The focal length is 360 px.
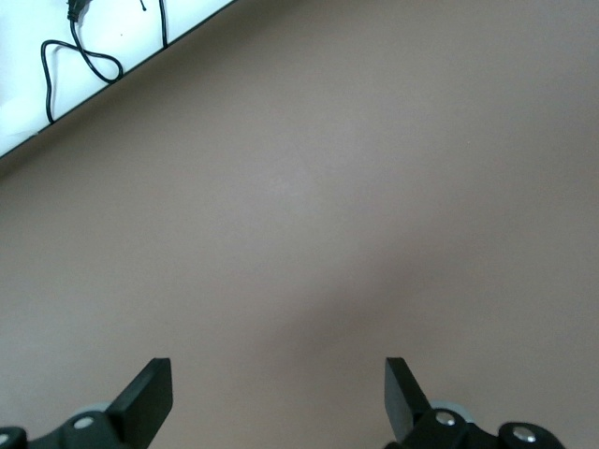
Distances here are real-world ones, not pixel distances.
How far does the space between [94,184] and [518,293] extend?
678mm

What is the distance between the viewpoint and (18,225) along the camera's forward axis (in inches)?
23.30

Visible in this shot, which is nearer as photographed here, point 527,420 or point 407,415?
point 407,415

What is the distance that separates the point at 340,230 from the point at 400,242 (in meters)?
0.091

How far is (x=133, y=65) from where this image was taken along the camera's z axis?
22.45 inches

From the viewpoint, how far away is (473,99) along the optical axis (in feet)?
1.746

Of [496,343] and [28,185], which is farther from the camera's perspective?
[28,185]

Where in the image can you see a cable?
(85, 56)

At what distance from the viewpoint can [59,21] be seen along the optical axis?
1.895 feet

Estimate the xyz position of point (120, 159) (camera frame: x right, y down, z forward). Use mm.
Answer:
(-291, -110, 576)

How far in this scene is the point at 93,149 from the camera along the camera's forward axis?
1.900 ft

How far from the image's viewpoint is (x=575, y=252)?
0.524 m

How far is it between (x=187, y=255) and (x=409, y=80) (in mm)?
432

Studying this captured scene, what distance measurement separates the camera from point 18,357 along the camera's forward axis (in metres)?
0.595

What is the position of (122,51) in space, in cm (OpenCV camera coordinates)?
(-28.7, -28.1, 57.2)

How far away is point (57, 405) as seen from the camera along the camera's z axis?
0.592 m

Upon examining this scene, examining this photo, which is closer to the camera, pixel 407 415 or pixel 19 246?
pixel 407 415

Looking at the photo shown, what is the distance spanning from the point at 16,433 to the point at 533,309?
0.605 m
